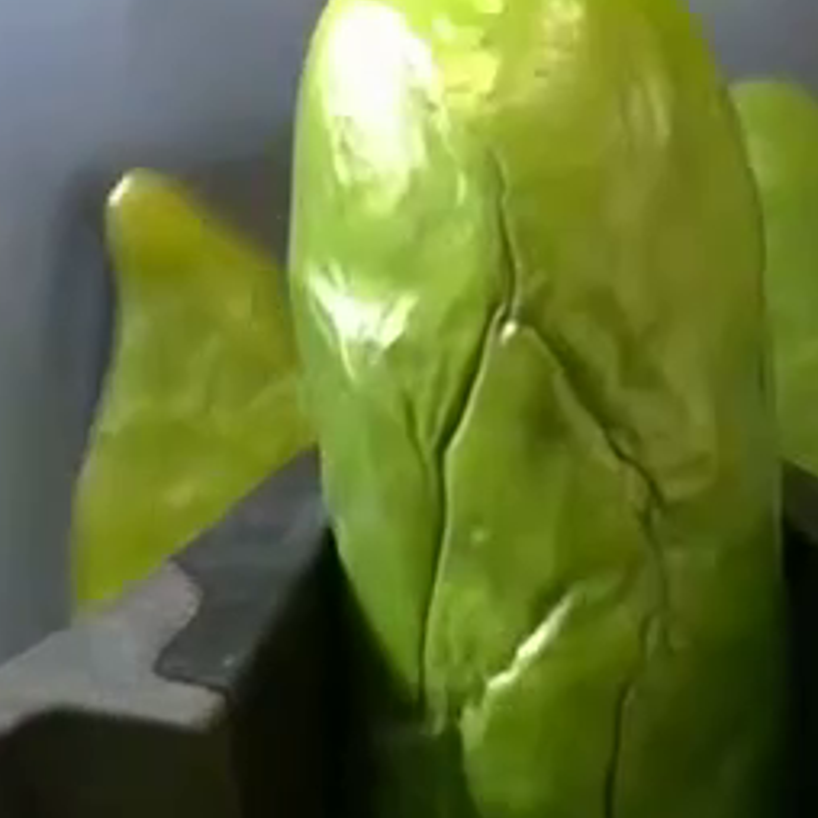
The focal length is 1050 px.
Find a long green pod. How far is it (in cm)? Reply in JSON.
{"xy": [529, 217], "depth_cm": 6.9}
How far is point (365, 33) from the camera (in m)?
0.07
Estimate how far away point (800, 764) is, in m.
0.08
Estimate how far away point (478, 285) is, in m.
0.07
